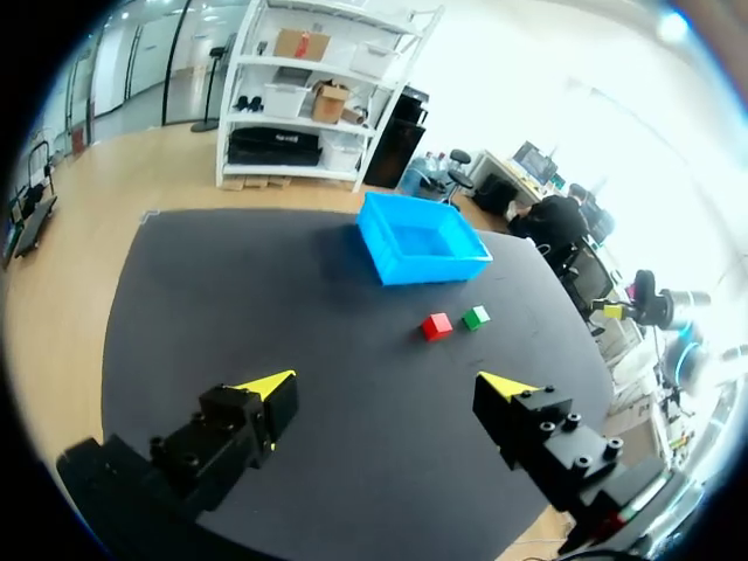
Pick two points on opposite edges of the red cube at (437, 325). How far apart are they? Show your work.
Actual size ≈ 4.2 cm
Endpoints: (423, 331), (449, 321)
Size in the image = √((449 - 423)² + (331 - 321)²) = 28 px
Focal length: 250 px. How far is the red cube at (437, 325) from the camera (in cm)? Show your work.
Distance from the camera = focal length · actual size / size in the image = 250 · 4.2 / 28 = 37.5 cm
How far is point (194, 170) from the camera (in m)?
1.37
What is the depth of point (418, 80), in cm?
156.9
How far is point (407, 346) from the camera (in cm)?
33.7
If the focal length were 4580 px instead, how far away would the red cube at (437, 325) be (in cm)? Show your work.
Distance from the camera = focal length · actual size / size in the image = 4580 · 4.2 / 28 = 687.0 cm
